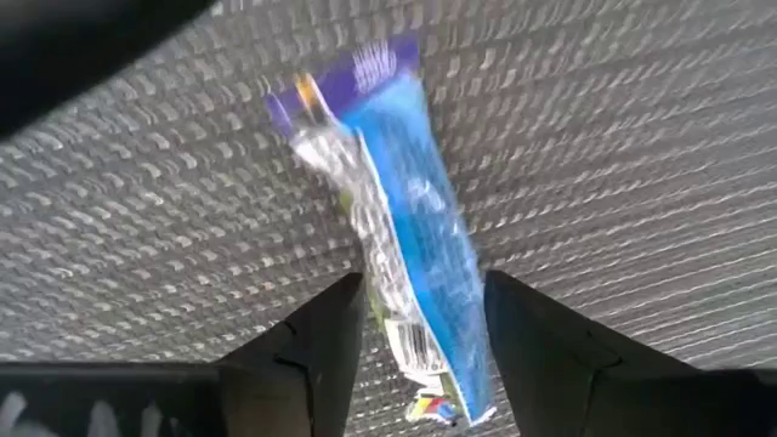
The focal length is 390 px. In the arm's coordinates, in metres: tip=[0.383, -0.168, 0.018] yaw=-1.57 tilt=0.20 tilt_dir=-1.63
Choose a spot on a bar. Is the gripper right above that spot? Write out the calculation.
Bar: at (407, 244)
Spot straight below the gripper: (419, 276)
Error right in the image: about -0.003 m
Error up in the image: about 0.010 m
Image right, in the arm's axes = (cos(yaw), sin(yaw)) = (cos(-1.57), sin(-1.57)) = (0.001, -1.000)
Image up, in the arm's axes = (-sin(yaw), cos(yaw)) = (1.000, 0.001)
Move = error right * image right + error up * image up = -0.003 * (0.001, -1.000) + 0.010 * (1.000, 0.001) = (0.010, 0.003) m
New position = tip + move = (0.383, -0.168) + (0.010, 0.003) = (0.393, -0.165) m
Distance to move = sqrt(0.010^2 + 0.003^2) = 0.010 m
Lined up (within 0.02 m)? 0.010 < 0.02, so yes
